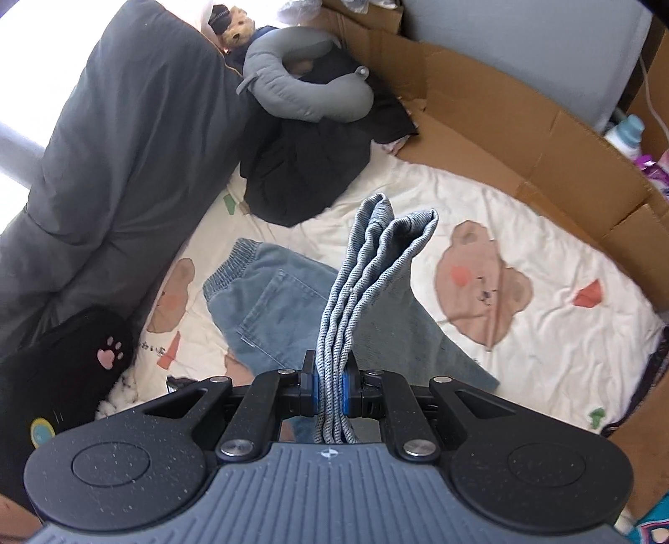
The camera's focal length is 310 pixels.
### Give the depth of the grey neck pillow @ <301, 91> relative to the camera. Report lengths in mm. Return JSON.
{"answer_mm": 515}

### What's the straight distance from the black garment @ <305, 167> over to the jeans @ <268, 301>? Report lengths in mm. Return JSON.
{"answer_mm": 270}

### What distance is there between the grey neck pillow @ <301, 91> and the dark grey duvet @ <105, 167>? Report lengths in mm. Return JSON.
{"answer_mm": 413}

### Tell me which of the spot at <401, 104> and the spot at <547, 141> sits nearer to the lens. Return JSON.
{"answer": "spot at <547, 141>"}

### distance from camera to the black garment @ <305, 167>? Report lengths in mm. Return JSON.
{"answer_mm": 575}

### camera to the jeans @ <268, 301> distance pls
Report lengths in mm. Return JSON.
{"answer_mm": 575}

